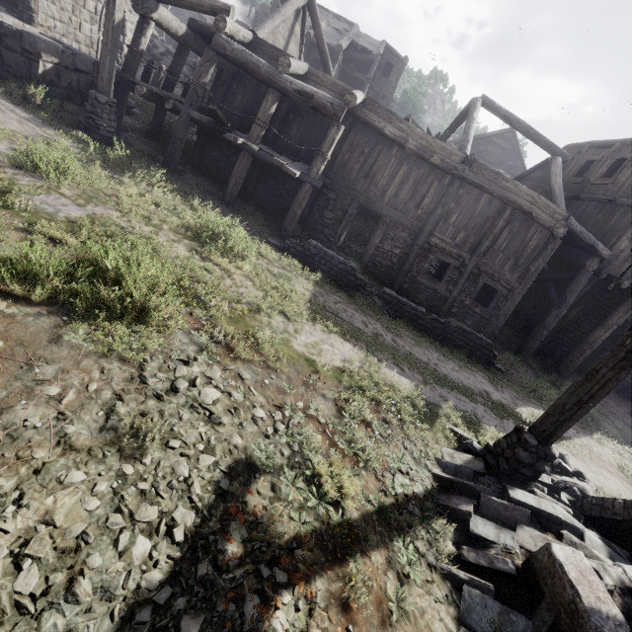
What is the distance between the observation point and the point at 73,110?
1070 cm

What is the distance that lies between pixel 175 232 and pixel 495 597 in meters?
8.44

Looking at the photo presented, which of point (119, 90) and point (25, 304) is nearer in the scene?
point (25, 304)

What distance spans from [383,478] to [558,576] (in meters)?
2.14

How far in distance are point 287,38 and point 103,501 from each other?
18975mm

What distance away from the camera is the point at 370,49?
23484 millimetres

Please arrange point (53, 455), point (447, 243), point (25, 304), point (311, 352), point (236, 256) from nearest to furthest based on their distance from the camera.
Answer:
point (53, 455), point (25, 304), point (311, 352), point (236, 256), point (447, 243)

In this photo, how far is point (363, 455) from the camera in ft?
15.7

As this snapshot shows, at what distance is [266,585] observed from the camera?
289 cm

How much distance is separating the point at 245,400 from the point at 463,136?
1420 cm

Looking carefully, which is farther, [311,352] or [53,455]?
[311,352]

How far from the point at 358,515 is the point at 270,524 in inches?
49.3

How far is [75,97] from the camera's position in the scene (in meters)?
11.5

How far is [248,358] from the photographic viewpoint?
5273mm

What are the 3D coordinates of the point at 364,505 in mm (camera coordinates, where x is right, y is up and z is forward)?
(637, -2466, 4121)

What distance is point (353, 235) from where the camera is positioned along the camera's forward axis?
1769 cm

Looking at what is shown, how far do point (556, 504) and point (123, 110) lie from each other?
1580 cm

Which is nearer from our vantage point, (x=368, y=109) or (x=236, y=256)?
(x=236, y=256)

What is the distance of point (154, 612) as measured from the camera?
2393 millimetres

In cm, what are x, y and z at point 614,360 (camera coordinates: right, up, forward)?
(446, -67, 471)

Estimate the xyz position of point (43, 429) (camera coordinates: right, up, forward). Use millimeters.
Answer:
(-2559, -1064, 2973)

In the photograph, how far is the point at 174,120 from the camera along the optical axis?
16.9m

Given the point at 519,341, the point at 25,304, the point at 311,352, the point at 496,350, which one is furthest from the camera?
the point at 519,341
